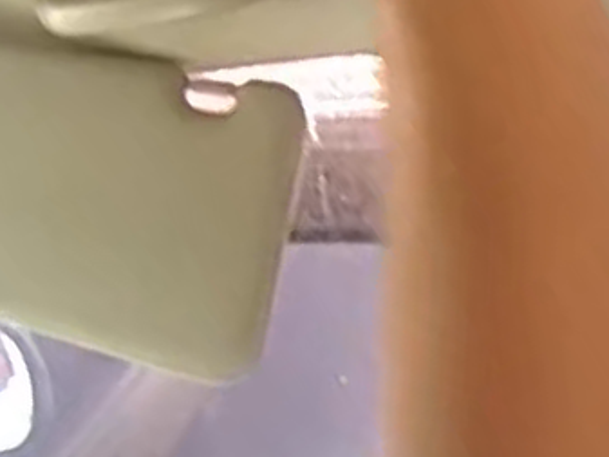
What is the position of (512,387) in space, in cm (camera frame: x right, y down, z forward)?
(4.3, 3.3, 26.7)

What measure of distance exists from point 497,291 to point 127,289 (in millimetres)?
433

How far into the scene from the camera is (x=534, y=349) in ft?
0.884

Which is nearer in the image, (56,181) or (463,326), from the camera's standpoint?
(463,326)

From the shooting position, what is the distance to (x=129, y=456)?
1384 mm

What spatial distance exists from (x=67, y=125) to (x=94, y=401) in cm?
76.1

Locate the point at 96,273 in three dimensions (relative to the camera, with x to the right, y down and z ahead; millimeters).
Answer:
(-114, 25, 688)

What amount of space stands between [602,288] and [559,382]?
0.96 inches

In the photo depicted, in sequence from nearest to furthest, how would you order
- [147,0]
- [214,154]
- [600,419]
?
[600,419], [147,0], [214,154]

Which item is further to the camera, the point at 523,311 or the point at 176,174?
the point at 176,174

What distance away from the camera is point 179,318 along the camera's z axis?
2.209 ft

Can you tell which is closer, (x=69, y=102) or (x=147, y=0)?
(x=147, y=0)

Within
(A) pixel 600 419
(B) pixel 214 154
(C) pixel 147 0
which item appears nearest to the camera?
(A) pixel 600 419

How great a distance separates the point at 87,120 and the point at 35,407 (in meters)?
0.751

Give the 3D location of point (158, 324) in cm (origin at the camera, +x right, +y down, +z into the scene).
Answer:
(-7.9, 5.2, 67.7)

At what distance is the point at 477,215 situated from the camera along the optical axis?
0.280m

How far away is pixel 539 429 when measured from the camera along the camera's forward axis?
26.5cm

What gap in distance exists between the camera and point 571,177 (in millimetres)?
286

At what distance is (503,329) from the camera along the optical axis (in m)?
0.270

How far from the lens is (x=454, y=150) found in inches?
11.21

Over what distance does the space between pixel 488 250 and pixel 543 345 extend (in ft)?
0.077

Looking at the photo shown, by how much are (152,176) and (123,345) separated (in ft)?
0.308

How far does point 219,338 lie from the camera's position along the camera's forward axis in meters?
0.665
